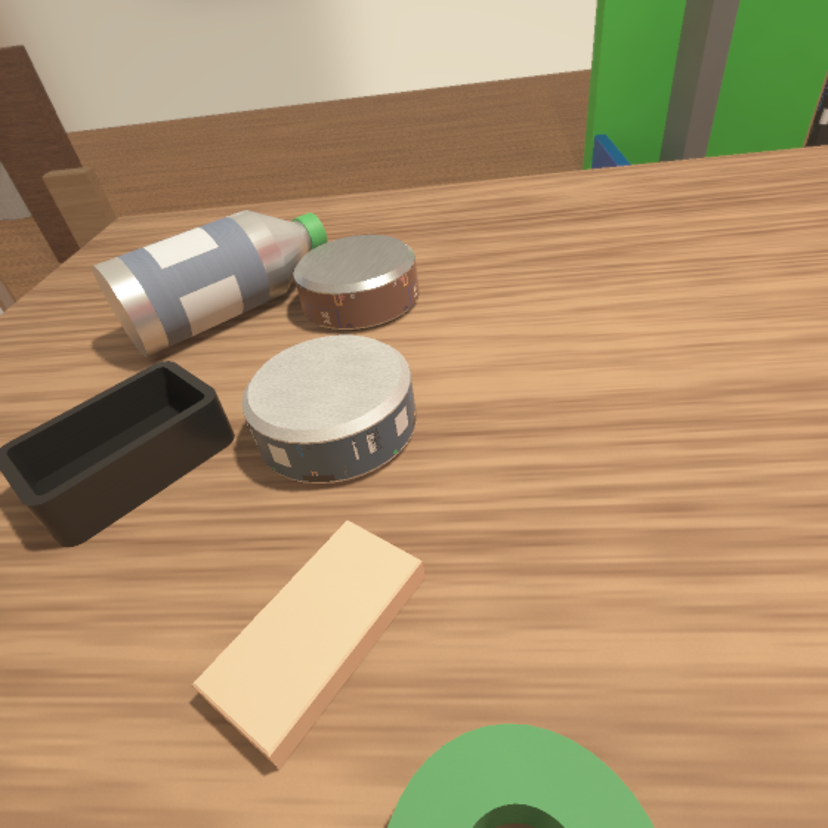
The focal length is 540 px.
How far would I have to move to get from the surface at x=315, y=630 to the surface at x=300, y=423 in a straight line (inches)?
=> 3.6 inches
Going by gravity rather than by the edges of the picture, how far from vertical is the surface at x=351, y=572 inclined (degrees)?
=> 90 degrees
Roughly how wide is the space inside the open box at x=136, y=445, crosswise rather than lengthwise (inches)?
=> 1.9 inches
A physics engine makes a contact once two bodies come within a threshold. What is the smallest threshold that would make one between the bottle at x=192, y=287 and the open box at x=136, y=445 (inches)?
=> 1.8 inches
